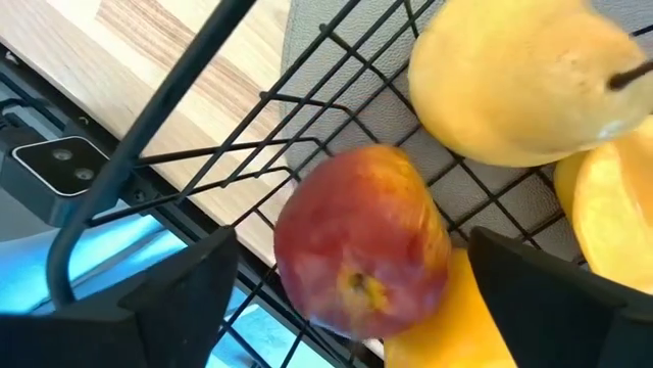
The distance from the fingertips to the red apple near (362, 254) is 5 millimeters.
